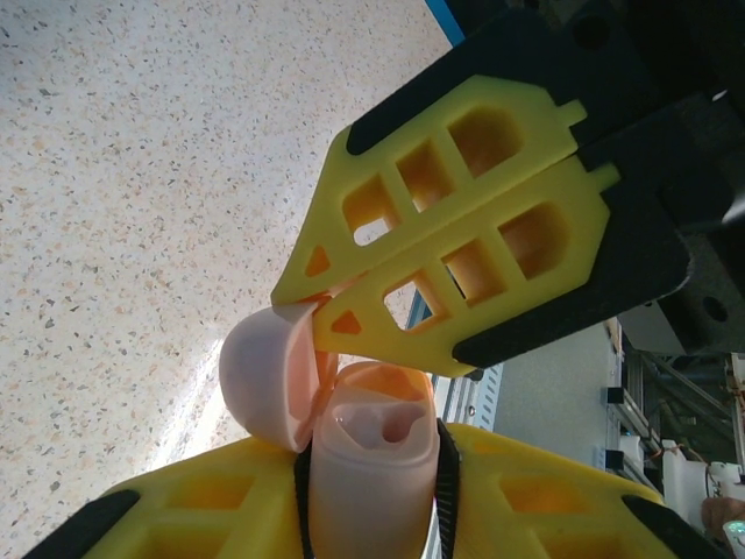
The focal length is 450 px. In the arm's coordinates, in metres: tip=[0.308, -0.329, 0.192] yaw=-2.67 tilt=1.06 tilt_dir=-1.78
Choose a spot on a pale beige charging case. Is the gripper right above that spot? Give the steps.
Pale beige charging case: at (370, 466)
Spot straight below the gripper: (92, 419)
Gap right in the picture ≈ -0.021 m (measured in the arm's xy plane; from this camera angle, the point appears right of the landing spot)
Gap up in the picture ≈ 0.000 m
Picture right, in the arm's axes = (cos(yaw), sin(yaw)) = (cos(-2.67), sin(-2.67)) = (-0.891, -0.454)
Picture up, in the arm's axes = (-sin(yaw), cos(yaw)) = (0.454, -0.891)
Move = gap right * picture right + gap up * picture up = -0.021 * (-0.891, -0.454) + 0.000 * (0.454, -0.891) = (0.019, 0.010) m
Target = tip + move = (0.308, -0.329) + (0.019, 0.010) = (0.327, -0.319) m
Distance to move = sqrt(0.019^2 + 0.010^2) = 0.021 m
Lined up (within 0.02 m)? 0.021 >= 0.02, so no
